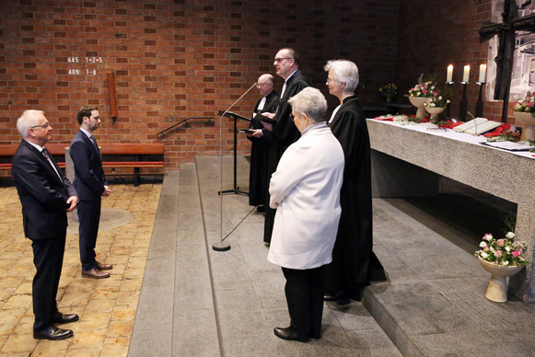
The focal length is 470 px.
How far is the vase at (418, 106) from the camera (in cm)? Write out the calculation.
Endpoints: (420, 96), (420, 119)
True span: about 24.4 cm
Span in pixels = 119 - 96 = 23 px
Distance = focal length * true span / span in pixels = 470 * 24.4 / 23 = 498.6 cm
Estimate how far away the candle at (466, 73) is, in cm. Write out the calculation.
Endpoints: (467, 64), (465, 82)
True span: about 17.7 cm
Span in pixels = sqrt((467 - 465)^2 + (82 - 64)^2) = 18 px
Distance = focal length * true span / span in pixels = 470 * 17.7 / 18 = 462.2 cm
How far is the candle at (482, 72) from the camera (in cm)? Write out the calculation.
Endpoints: (483, 63), (481, 83)
True span: about 19.1 cm
Span in pixels = sqrt((483 - 481)^2 + (83 - 63)^2) = 20 px
Distance = focal length * true span / span in pixels = 470 * 19.1 / 20 = 448.9 cm
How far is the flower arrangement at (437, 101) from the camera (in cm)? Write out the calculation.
Endpoints: (426, 101), (450, 101)
True span: about 24.2 cm
Span in pixels = 450 - 426 = 24 px
Distance = focal length * true span / span in pixels = 470 * 24.2 / 24 = 473.9 cm
